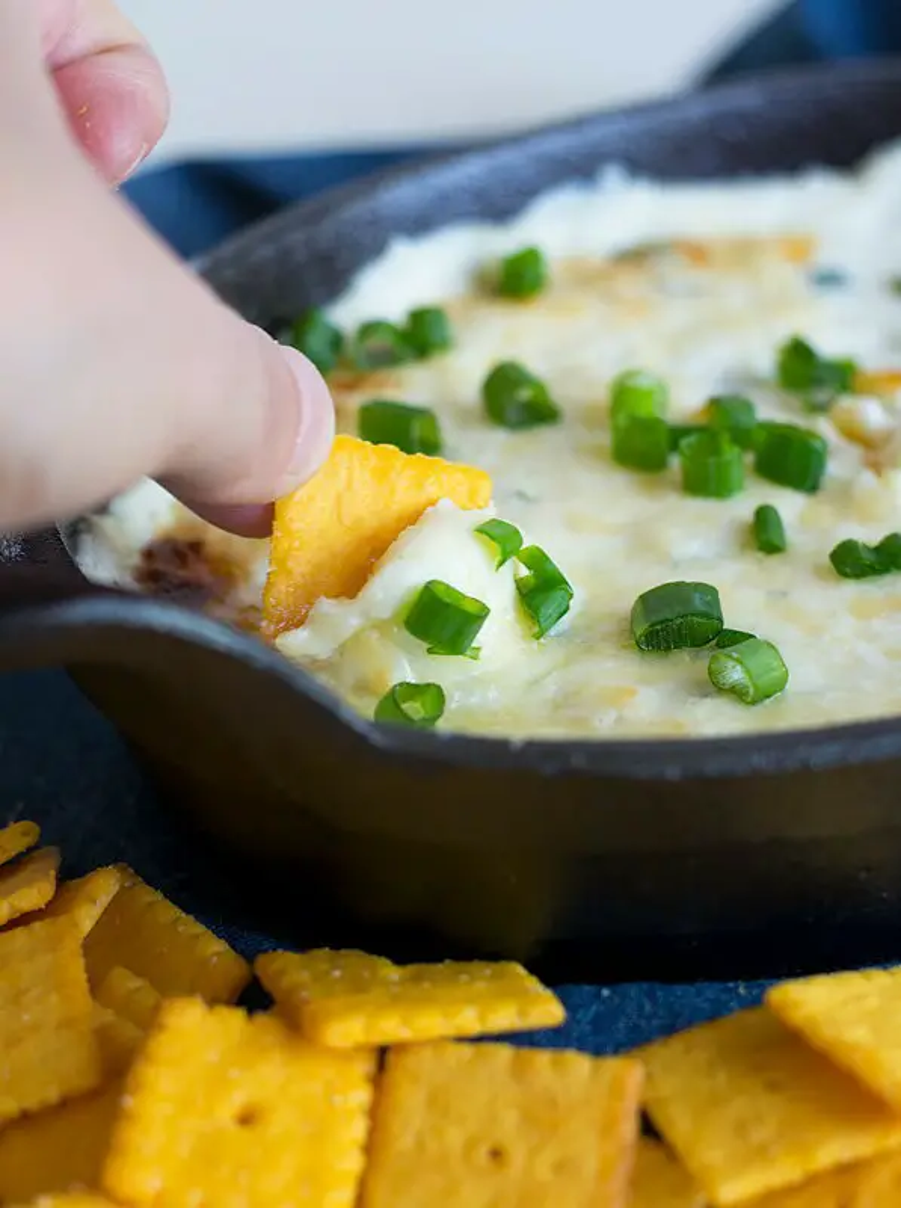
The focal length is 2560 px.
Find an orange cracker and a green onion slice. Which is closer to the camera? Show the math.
Orange cracker: at (403, 997), depth ≈ 23.2 cm
Green onion slice: at (542, 589), depth ≈ 26.0 cm
Compare the depths: 23.2 < 26.0
Closer: orange cracker
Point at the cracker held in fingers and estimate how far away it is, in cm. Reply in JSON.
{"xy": [353, 521], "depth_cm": 25.4}
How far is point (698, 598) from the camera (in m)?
0.26
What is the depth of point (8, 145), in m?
0.19
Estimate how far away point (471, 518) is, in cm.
25.8
